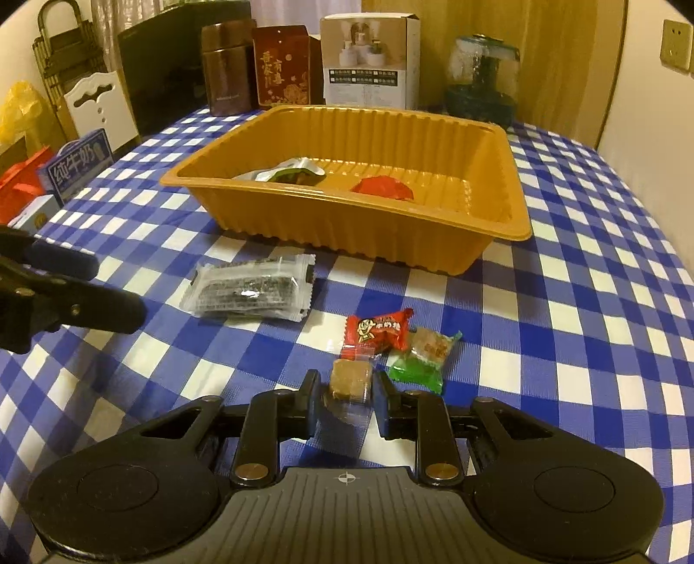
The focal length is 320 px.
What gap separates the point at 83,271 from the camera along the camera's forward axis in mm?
157

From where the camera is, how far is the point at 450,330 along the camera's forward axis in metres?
0.196

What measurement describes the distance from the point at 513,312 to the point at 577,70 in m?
0.569

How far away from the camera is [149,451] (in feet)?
0.184

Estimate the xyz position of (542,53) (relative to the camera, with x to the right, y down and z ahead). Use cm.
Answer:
(35.8, -45.2, 38.0)

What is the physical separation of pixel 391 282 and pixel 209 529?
0.199m

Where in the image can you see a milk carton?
[80, 165]

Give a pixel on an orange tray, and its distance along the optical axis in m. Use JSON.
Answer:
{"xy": [381, 243], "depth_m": 0.221}

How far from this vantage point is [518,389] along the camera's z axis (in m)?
0.166

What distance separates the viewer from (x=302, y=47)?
0.415 m

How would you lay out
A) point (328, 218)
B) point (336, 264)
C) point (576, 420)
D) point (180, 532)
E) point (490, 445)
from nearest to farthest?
point (180, 532) → point (490, 445) → point (576, 420) → point (328, 218) → point (336, 264)

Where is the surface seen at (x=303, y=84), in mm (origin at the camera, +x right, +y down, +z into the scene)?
(-74, -373, 468)

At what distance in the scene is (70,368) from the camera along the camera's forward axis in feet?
0.562

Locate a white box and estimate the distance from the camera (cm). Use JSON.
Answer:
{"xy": [371, 61], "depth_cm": 38.5}

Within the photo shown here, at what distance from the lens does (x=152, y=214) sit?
0.975 feet

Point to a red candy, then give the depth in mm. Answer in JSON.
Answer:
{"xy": [377, 332], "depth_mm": 177}

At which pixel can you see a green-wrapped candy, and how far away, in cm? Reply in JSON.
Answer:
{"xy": [422, 357], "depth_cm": 16.7}

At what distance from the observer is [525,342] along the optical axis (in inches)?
7.38

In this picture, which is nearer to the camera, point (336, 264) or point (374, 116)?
point (336, 264)

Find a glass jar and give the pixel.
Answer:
[483, 74]

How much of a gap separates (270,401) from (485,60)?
0.519 meters

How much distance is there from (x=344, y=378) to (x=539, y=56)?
0.647m

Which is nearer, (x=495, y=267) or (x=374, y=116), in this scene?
(x=495, y=267)
